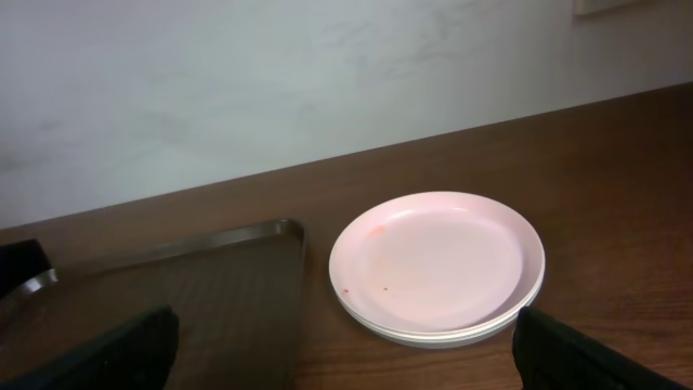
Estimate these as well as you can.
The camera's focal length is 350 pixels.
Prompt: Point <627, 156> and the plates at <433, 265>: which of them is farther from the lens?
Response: Point <627, 156>.

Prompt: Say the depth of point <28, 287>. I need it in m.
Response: Around 0.473 metres.

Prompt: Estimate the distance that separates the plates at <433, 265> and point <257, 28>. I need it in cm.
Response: Around 43.0 centimetres.

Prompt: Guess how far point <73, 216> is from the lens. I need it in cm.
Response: Around 69.0 centimetres.

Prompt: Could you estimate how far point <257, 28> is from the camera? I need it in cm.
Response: Around 52.7 centimetres.

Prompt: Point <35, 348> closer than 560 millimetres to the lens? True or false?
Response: True.

